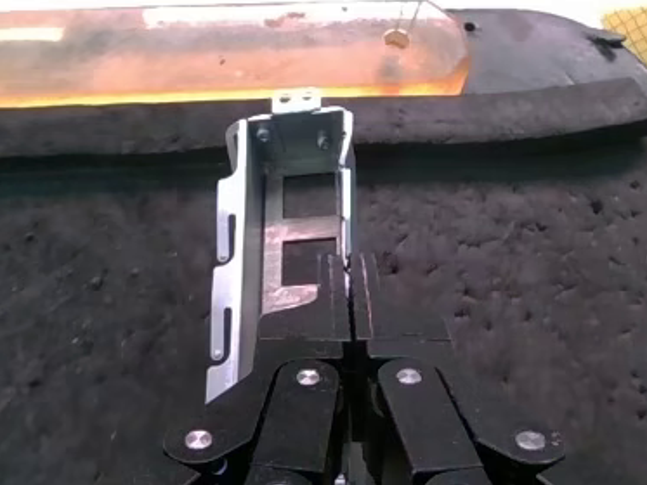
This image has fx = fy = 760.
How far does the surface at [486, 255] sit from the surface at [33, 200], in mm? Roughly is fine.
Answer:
146 millimeters
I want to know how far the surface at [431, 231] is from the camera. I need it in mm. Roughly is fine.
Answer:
246 millimeters
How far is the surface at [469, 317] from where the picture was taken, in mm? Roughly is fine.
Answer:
232 millimeters
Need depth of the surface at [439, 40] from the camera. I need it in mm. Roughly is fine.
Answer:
284 millimeters
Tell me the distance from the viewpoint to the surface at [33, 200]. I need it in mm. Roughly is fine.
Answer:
241 millimeters
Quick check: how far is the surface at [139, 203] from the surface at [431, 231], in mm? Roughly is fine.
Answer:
94 millimeters
